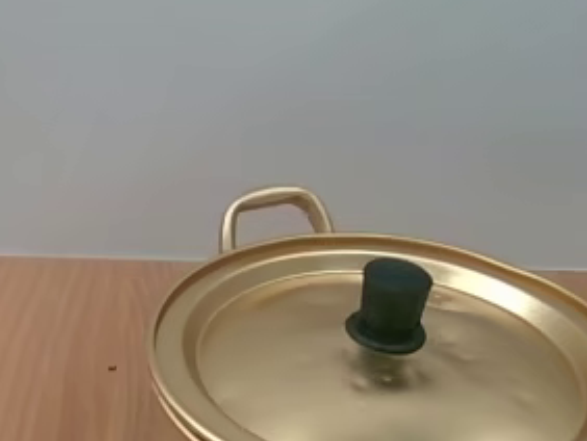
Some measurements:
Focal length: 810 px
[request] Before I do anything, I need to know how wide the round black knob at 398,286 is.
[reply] Approximately 2.1cm.
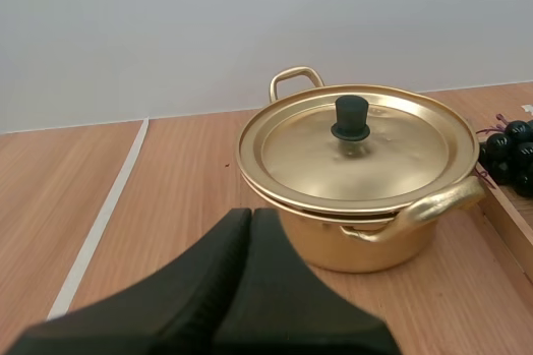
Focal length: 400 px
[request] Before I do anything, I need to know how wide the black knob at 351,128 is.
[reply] Approximately 2.0cm.
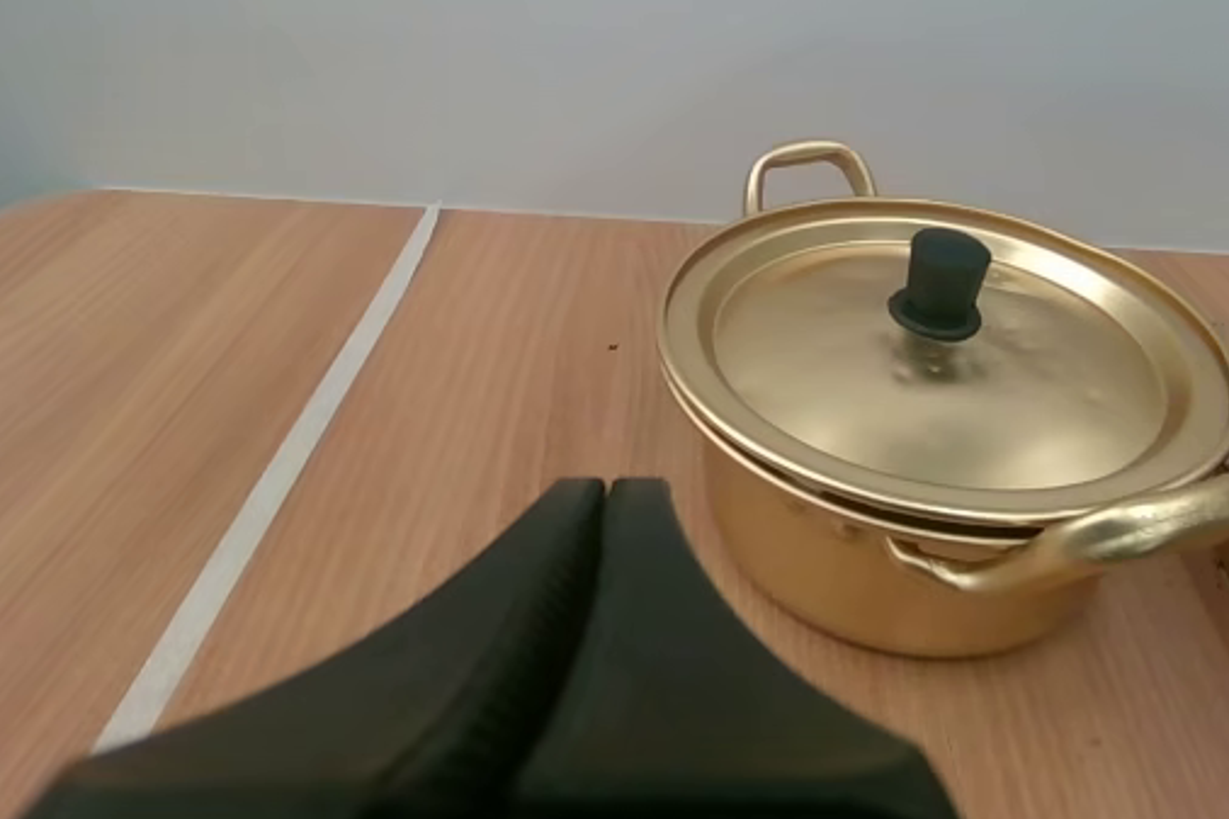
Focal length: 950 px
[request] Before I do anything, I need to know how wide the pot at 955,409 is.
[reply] Approximately 15.6cm.
